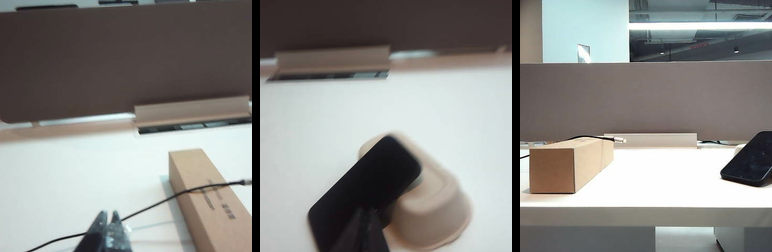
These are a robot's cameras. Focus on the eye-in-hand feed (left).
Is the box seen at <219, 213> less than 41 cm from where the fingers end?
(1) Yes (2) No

(1)

